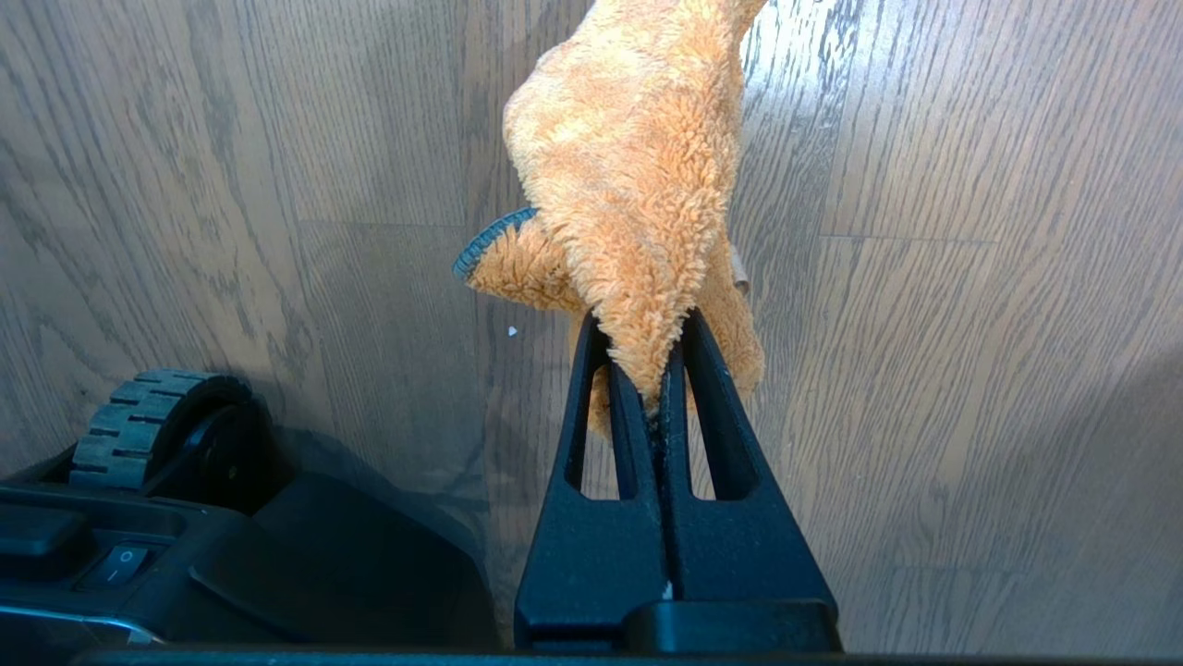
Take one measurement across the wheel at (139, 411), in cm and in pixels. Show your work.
Physical span ≈ 6.0 cm
Edge pixels: (120, 387), (173, 452)
Apparent span = √((173 − 120)² + (452 − 387)²) = 84 px
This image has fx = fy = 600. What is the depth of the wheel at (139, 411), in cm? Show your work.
Distance from the camera = focal length × physical span / apparent span = 600 × 6.0 / 84 = 42.9 cm
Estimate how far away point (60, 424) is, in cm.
52.6
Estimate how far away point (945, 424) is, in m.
0.467
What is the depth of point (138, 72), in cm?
38.8
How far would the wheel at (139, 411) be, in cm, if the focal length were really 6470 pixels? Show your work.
Distance from the camera = focal length × physical span / apparent span = 6470 × 6.0 / 84 = 462.1 cm
